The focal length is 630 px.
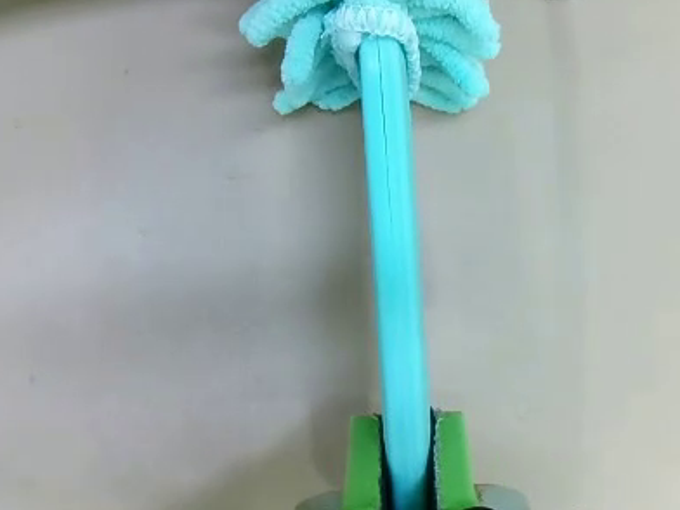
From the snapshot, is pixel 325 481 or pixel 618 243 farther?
pixel 618 243

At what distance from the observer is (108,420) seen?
6.72 inches

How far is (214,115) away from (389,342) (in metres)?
0.09

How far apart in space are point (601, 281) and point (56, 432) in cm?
18.1

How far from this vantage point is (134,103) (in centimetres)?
17.9

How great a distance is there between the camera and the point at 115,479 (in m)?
0.17

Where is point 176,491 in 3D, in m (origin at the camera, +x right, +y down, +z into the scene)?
(-0.049, 0.069, 0.173)

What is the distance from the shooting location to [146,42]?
0.18m

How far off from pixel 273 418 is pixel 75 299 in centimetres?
6.7

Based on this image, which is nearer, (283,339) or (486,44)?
(486,44)

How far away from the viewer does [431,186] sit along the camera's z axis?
0.635 feet

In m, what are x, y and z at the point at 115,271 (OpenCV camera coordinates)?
(-0.065, 0.005, 0.175)

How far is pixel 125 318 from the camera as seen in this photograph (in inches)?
6.86

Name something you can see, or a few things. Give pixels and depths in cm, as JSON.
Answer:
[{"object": "duster", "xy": [396, 236], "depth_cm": 13.3}]

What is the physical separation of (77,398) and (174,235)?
0.183ft

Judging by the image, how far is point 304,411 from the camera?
7.14 inches

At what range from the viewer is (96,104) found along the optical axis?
177mm

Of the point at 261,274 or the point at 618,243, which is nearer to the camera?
the point at 261,274
